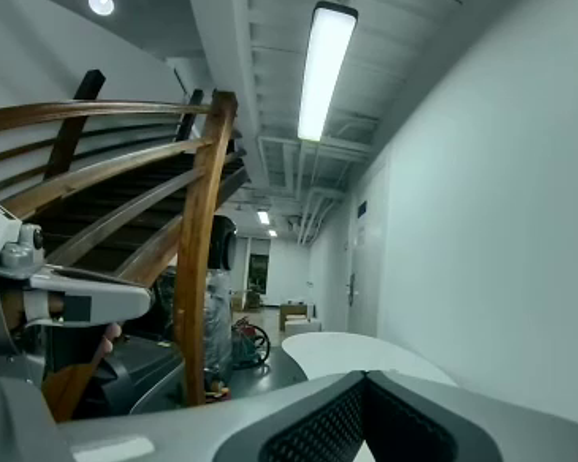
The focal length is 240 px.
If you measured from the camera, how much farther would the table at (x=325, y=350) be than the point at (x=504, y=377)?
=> 627 millimetres
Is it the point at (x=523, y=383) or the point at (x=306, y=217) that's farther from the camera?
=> the point at (x=306, y=217)
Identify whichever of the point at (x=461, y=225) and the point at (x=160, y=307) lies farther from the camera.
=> the point at (x=160, y=307)
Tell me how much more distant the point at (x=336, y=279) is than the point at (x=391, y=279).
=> 1715 millimetres
